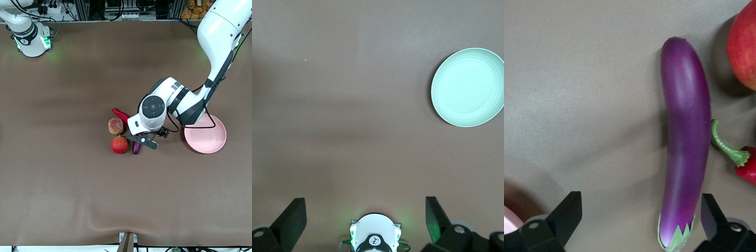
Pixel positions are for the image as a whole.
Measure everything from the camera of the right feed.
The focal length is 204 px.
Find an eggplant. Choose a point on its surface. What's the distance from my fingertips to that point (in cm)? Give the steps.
Where the fingertips would meet: at (641, 205), depth: about 16.4 cm
Eggplant: at (684, 142), depth: about 17.8 cm
Ahead = object depth - fingertip depth = 17.8 - 16.4 = 1.4 cm
Right of the fingertips: about 3.7 cm
Down from the fingertips: about -5.0 cm
Total distance = sqrt(ahead^2 + right^2 + down^2) = sqrt(1.4^2 + 3.7^2 + (-5.0)^2) = 6.4 cm
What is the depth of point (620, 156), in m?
0.22
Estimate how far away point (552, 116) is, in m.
0.21
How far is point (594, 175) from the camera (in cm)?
23.1
